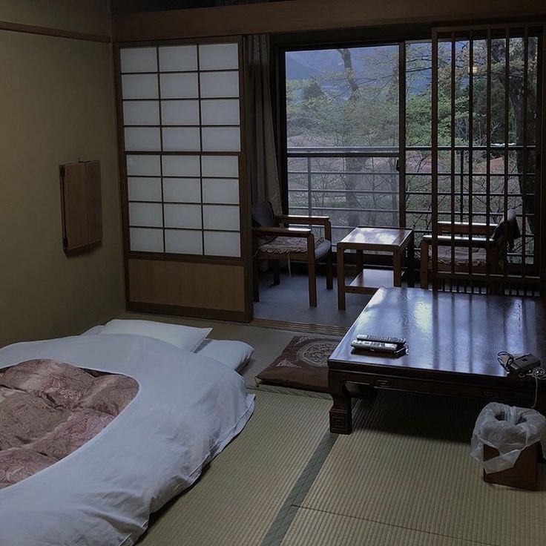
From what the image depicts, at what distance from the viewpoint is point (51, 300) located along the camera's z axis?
4.86m

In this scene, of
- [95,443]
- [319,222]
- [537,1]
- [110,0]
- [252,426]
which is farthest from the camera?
[319,222]

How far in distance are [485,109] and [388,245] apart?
1504 millimetres

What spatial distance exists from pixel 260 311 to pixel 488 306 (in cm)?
201

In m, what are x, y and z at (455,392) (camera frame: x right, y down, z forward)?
(0.82, 0.54, 3.27)

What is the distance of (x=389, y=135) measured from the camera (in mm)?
6598

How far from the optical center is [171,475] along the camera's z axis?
9.65 feet

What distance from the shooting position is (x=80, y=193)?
16.5ft

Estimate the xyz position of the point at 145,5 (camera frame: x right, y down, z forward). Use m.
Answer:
(-1.02, -2.13, 5.77)

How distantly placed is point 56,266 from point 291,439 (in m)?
2.25

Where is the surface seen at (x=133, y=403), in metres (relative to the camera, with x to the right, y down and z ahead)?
(-0.62, 0.58, 3.22)

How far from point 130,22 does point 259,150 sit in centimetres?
185

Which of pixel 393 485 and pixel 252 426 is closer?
pixel 393 485

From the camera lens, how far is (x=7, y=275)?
14.7 ft

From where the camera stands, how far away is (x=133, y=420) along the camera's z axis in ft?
10.1

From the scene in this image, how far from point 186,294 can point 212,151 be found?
1095 mm

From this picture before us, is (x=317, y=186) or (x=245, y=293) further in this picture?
(x=317, y=186)

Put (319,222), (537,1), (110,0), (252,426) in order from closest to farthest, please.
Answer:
(252,426), (537,1), (110,0), (319,222)

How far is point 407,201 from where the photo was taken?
6629mm

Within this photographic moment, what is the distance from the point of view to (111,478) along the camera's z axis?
9.00 feet

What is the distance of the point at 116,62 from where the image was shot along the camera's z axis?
541 centimetres

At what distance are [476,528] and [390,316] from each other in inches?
58.2

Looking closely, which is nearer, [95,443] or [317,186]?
[95,443]
